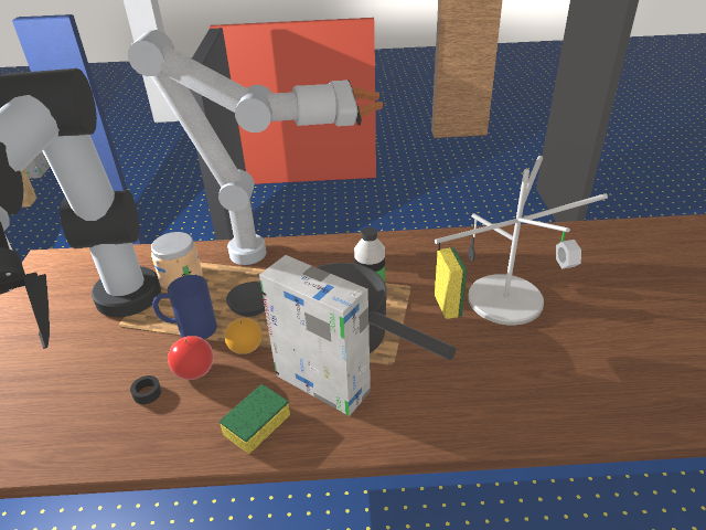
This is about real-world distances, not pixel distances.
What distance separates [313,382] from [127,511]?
1084 millimetres

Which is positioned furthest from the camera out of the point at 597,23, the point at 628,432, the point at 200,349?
the point at 597,23

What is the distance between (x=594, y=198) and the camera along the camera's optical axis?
3.161ft

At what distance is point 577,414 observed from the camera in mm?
900

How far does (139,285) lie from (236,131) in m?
1.569

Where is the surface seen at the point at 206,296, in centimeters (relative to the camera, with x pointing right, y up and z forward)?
(-26.5, -5.7, 102.8)

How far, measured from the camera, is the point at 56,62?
7.104ft

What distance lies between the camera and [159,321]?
110.7 centimetres

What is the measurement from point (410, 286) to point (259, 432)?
0.456 meters

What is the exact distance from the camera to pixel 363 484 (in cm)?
170.3

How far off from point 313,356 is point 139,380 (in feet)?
1.045

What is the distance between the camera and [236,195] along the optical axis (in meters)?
1.149

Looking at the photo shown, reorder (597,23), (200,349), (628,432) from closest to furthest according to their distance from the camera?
(628,432)
(200,349)
(597,23)

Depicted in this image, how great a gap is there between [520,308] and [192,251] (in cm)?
66.1

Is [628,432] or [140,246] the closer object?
[628,432]

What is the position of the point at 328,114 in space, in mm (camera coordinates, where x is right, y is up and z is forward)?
(-44, 268, 1009)

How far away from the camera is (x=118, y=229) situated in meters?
1.020

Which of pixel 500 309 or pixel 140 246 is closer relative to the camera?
pixel 500 309

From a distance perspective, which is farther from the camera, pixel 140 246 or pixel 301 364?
pixel 140 246

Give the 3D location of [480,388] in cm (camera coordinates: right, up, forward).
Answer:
(21.4, -20.6, 95.0)

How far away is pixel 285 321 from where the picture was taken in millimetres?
879

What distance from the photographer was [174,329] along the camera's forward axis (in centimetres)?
108.8

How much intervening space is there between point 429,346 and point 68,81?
667 millimetres
